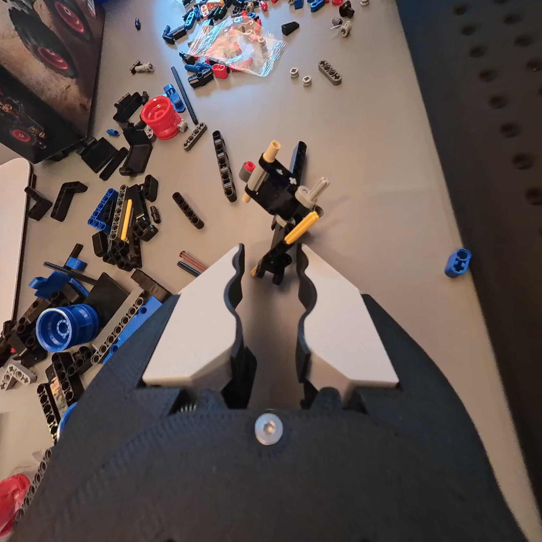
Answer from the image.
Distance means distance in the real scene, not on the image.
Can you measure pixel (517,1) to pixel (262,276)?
Roughly 9.7 inches in a straight line.

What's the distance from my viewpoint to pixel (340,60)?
Pixel (340,60) sits about 7.8 inches away.

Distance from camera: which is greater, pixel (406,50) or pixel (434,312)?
Pixel (406,50) is further away.

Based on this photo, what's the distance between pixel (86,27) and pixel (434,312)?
Approximately 18.9 inches.

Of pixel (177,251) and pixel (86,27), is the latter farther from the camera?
Yes

